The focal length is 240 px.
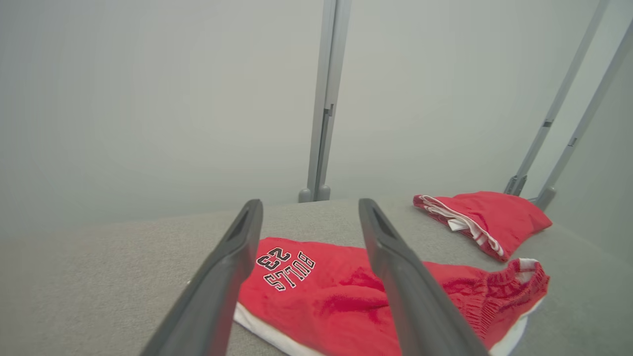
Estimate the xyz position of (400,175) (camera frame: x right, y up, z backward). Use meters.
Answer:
(0.303, 0.049, -0.871)

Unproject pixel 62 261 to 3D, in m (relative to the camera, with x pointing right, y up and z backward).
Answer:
(-0.308, -0.087, -0.277)

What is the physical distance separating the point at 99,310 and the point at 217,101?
46.1 centimetres

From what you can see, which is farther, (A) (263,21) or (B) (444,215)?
(A) (263,21)

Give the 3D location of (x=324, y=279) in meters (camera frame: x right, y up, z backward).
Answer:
(0.009, -0.094, -0.251)

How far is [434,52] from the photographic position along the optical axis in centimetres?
68.5

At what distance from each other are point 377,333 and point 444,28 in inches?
31.32

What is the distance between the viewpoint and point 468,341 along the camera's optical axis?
0.169 feet

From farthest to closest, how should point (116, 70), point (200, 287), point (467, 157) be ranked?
point (467, 157), point (116, 70), point (200, 287)

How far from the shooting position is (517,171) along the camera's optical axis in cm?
109.5

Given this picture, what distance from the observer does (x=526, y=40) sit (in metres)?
0.77

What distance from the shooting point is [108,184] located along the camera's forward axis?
0.55m

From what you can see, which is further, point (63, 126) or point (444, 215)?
point (63, 126)

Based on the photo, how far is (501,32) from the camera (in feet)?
2.38

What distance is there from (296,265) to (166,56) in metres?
0.50

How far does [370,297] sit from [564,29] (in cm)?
122.1

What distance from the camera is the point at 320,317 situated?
20.8 cm

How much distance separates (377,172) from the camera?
2.726 ft

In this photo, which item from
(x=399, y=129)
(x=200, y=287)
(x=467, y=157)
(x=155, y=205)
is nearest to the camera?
(x=200, y=287)

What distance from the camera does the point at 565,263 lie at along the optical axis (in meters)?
0.36

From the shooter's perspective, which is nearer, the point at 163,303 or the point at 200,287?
the point at 200,287

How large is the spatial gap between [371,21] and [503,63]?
52.6cm

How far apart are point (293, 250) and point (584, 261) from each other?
19.26 inches
